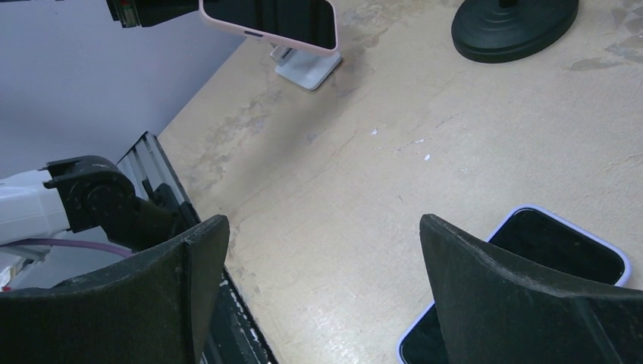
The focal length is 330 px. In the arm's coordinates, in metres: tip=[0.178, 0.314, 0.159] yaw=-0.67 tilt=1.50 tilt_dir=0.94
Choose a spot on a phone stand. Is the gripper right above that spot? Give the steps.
Phone stand: pixel (304, 68)
Going straight down, the gripper lands at: (421, 298)
Gap right in the image ~ -0.108 m
Gap up in the image ~ 0.329 m
Image right, in the arm's axes = (cos(yaw), sin(yaw)) = (cos(-0.67), sin(-0.67)) = (0.784, -0.621)
Image up, in the arm's axes = (-sin(yaw), cos(yaw)) = (0.621, 0.784)
Move = gap right * image right + gap up * image up = -0.108 * (0.784, -0.621) + 0.329 * (0.621, 0.784) = (0.120, 0.325) m
Target = tip + move = (0.178, 0.314) + (0.120, 0.325) = (0.298, 0.639) m
Length of the move = sqrt(0.120**2 + 0.325**2) = 0.346 m
Lined up (within 0.02 m)? 0.346 >= 0.02, so no
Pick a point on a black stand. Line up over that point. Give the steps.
Black stand: pixel (503, 29)
Going straight down, the gripper lands at: (421, 298)
Gap right in the image ~ 0.126 m
Gap up in the image ~ 0.230 m
Image right, in the arm's axes = (cos(yaw), sin(yaw)) = (cos(-0.67), sin(-0.67)) = (0.784, -0.621)
Image up, in the arm's axes = (-sin(yaw), cos(yaw)) = (0.621, 0.784)
Move = gap right * image right + gap up * image up = 0.126 * (0.784, -0.621) + 0.230 * (0.621, 0.784) = (0.242, 0.102) m
Target = tip + move = (0.178, 0.314) + (0.242, 0.102) = (0.420, 0.416) m
Length of the move = sqrt(0.242**2 + 0.102**2) = 0.263 m
Lined up before the move (within 0.02 m)? 0.263 >= 0.02, so no
